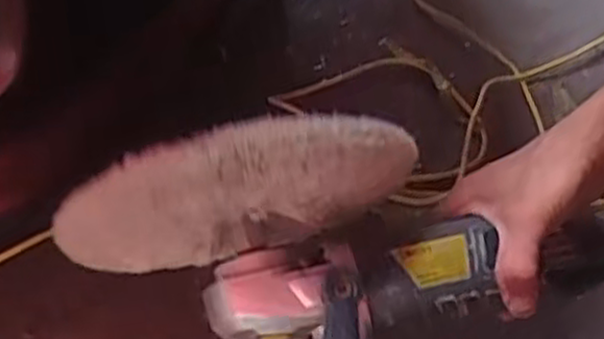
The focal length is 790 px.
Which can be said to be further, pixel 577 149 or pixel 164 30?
pixel 164 30

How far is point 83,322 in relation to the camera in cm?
77.9

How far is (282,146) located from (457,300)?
173 millimetres

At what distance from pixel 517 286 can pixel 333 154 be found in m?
0.161

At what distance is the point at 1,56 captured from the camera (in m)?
0.524

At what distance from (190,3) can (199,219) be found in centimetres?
28.0

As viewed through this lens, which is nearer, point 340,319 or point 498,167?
point 340,319

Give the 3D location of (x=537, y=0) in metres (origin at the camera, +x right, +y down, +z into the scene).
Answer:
(0.355, -0.254, 1.210)

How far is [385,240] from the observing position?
0.853 metres

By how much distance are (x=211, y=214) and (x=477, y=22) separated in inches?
30.75

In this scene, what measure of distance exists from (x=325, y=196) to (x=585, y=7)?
0.825 metres

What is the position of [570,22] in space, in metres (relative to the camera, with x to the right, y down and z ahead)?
(0.377, -0.206, 1.130)

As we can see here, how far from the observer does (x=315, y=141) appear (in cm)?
45.4

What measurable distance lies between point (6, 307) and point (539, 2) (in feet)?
2.859

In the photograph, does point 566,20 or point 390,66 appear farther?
point 566,20

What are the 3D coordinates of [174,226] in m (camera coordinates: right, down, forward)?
(-0.082, 0.037, 0.506)

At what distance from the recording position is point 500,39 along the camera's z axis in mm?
1134

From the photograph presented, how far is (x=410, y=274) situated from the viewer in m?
0.522

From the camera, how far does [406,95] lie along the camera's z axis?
983 mm

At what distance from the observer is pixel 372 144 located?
1.573 feet

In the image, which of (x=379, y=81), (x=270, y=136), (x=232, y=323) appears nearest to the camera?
(x=270, y=136)

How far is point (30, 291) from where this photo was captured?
0.793 m

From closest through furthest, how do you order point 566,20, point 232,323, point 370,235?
1. point 232,323
2. point 370,235
3. point 566,20
